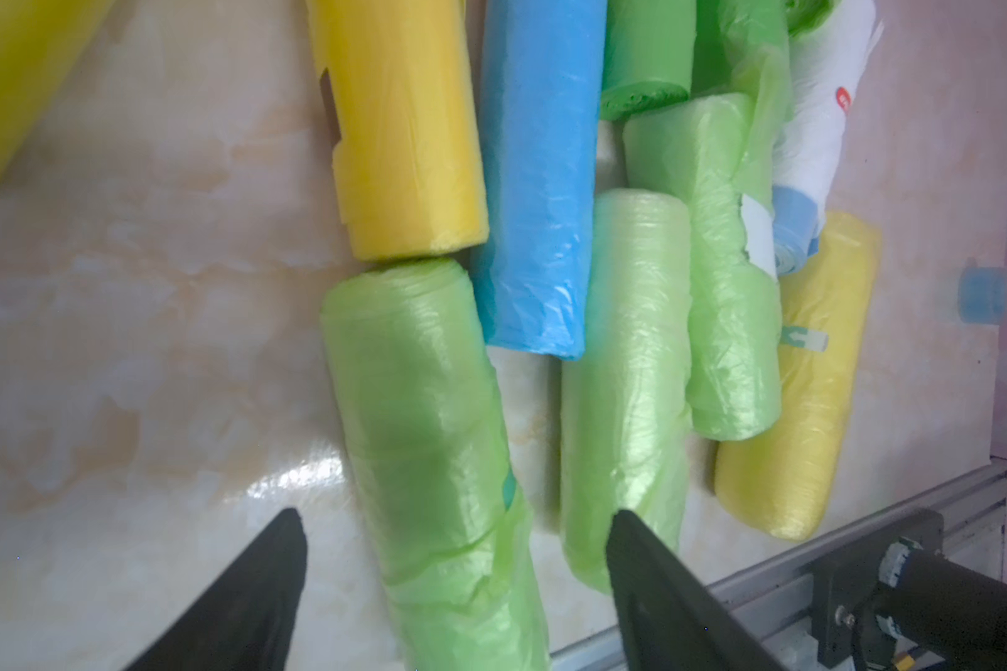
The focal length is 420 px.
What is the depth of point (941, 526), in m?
0.363
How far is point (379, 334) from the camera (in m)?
0.115
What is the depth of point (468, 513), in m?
0.124
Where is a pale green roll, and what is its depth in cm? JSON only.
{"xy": [422, 387], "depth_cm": 11.8}
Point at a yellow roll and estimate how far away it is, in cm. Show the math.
Location: (400, 86)
Endpoints: (332, 90), (469, 72)
Size in the image = sqrt((469 - 332)^2 + (90 - 72)^2) = 138 px
Physical size: about 4.0 cm
Distance from the camera = focal length * physical size / size in the image = 420 * 4.0 / 138 = 12.2 cm
